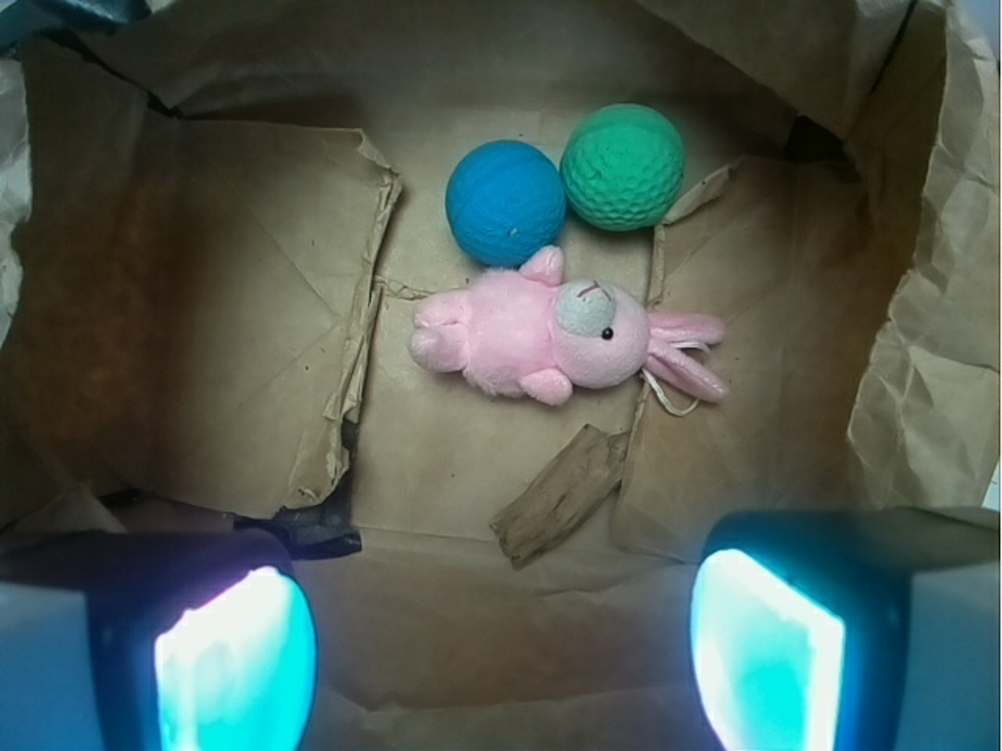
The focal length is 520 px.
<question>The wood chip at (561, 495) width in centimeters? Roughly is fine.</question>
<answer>Roughly 2 centimeters.</answer>
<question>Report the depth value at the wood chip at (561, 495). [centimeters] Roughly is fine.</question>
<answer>The wood chip at (561, 495) sits about 19 centimeters away.</answer>
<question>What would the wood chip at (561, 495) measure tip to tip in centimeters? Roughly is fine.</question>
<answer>Probably 6 centimeters.</answer>
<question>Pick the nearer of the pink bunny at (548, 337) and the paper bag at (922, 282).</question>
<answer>The paper bag, I think.</answer>
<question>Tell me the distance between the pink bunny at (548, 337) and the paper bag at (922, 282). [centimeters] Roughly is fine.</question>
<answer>I'd say 10 centimeters.</answer>
